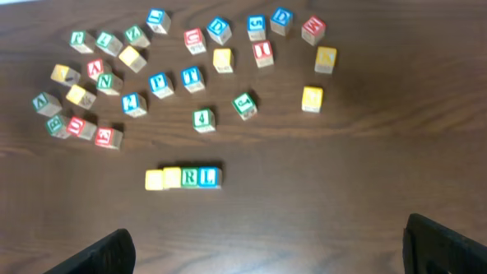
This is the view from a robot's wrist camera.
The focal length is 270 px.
The gripper, to aim squarely at the red-faced cube at column 313, row 29, must move in the image up.
The side-to-side move that centers the gripper on the red-faced cube at column 313, row 29 is 88 mm right.
To bring the tool in line with the yellow cube at column 313, row 93, nudge it right.
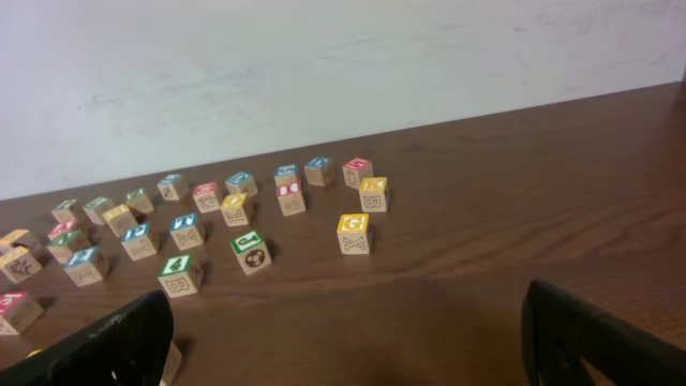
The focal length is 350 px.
The side-to-side move that centers the gripper on the red-faced cube at column 19, row 309 is 325 mm left.
